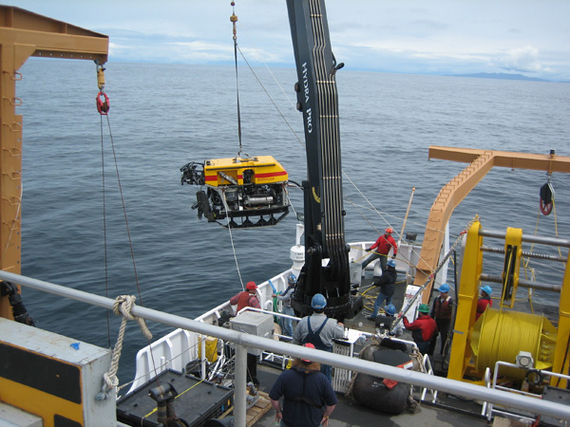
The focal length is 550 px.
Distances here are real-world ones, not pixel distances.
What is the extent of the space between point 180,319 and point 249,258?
20.2 meters

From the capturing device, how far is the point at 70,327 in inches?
618

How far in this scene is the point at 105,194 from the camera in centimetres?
3119

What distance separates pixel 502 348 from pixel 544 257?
1621 millimetres

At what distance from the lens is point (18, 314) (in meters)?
6.26

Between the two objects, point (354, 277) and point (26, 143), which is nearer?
point (354, 277)

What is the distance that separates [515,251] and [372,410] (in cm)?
336

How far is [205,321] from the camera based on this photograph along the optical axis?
432 inches

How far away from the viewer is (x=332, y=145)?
10820mm

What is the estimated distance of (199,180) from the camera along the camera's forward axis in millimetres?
13141

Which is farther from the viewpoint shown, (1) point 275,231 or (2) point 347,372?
(1) point 275,231

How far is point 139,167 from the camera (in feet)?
131

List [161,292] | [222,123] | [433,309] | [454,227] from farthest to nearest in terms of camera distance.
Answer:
[222,123] → [454,227] → [161,292] → [433,309]

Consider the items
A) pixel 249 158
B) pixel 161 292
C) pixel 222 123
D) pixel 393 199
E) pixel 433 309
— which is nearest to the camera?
pixel 433 309

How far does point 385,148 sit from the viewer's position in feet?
177

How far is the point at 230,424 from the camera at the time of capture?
17.4ft

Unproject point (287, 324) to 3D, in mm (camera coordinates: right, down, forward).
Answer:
(49, 2264, 11195)

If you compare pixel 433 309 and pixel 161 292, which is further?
pixel 161 292

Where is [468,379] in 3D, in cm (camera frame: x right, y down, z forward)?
(328, 295, 975)

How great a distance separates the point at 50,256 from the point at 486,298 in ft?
54.4

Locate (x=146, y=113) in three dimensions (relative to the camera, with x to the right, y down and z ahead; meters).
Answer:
(-18.58, -13.47, 73.56)

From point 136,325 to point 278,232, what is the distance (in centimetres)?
1228

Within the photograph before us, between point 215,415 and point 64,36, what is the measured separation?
188 inches
